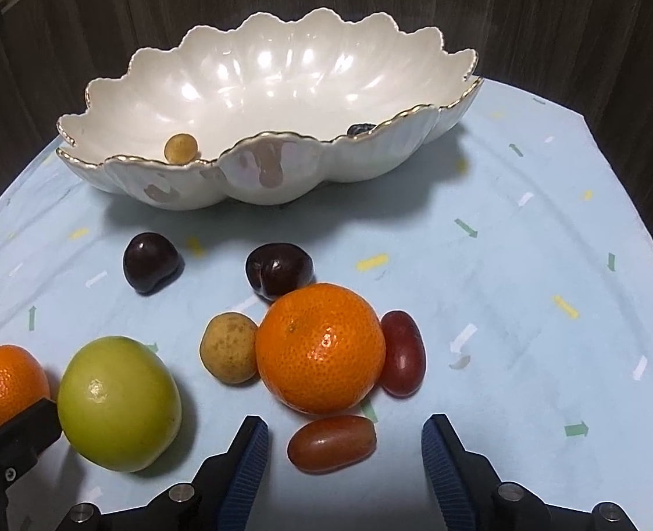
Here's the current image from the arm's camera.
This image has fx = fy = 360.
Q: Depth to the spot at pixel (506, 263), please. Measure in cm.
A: roughly 16.5 centimeters
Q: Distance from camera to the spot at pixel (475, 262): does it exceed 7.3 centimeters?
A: yes
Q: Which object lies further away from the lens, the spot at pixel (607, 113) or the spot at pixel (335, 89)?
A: the spot at pixel (607, 113)
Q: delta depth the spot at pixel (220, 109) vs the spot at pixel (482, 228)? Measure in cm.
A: roughly 10.4 centimeters
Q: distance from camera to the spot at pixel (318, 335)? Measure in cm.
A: roughly 10.9 centimeters
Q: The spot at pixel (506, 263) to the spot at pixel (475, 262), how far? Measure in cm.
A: roughly 1.7 centimeters
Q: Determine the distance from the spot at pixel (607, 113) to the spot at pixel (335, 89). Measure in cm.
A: roughly 46.9 centimeters
